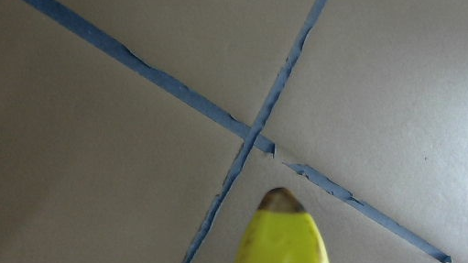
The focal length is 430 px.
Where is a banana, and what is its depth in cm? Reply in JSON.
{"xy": [283, 260], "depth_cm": 13.8}
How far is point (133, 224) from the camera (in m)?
0.272
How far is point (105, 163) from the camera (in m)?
0.259
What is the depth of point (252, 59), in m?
0.309
